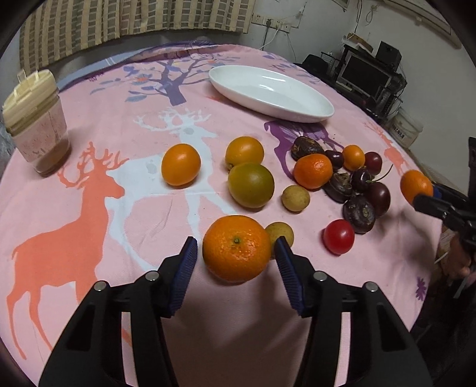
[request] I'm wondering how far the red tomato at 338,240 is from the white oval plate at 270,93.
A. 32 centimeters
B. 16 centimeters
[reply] A.
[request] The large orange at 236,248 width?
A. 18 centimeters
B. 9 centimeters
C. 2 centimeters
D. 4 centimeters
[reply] D.
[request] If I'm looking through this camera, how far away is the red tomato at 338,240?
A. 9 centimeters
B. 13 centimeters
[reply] B.
